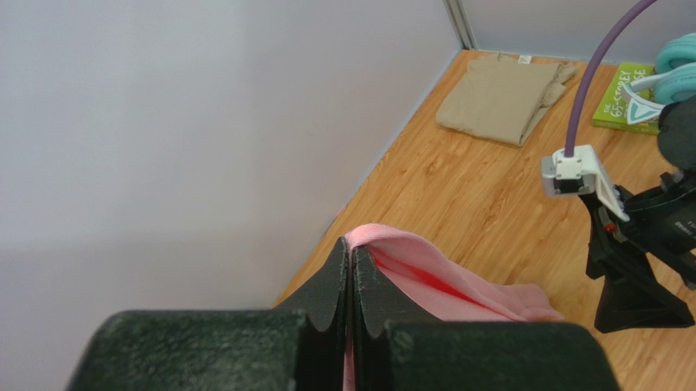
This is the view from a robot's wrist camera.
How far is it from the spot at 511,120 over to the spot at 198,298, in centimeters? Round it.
77 cm

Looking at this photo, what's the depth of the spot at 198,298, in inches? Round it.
29 in

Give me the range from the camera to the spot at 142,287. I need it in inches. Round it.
26 in

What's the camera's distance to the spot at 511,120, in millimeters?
752 mm

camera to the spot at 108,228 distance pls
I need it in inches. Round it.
23 in

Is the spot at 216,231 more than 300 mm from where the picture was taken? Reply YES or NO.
YES

